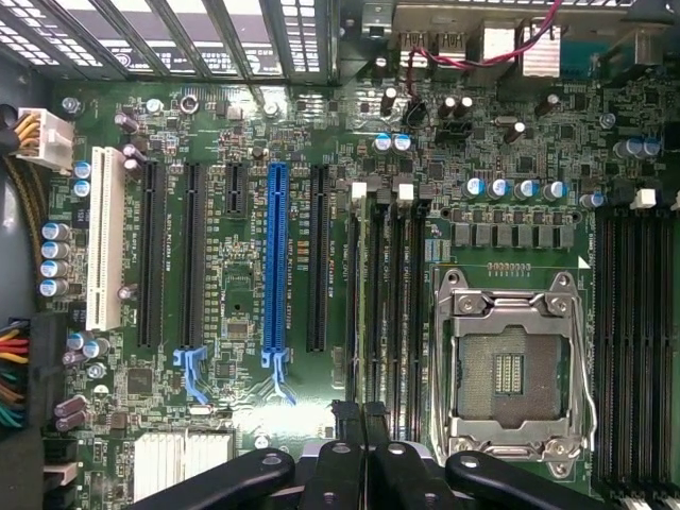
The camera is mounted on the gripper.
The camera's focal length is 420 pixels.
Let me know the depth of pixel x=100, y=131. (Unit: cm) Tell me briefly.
The camera sees pixel x=100, y=131 at a depth of 21.0 centimetres.
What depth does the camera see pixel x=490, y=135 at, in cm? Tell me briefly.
From where the picture was taken, pixel x=490, y=135 is about 21.4 centimetres away.
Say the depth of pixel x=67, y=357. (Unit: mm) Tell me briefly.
The depth of pixel x=67, y=357 is 196 millimetres.
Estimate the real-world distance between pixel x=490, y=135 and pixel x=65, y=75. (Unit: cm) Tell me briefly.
The estimated distance from pixel x=65, y=75 to pixel x=490, y=135 is 21.7 centimetres.
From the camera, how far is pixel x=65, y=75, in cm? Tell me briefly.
The estimated depth of pixel x=65, y=75 from the camera is 20.7 centimetres.
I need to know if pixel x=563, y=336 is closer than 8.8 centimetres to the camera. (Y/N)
N
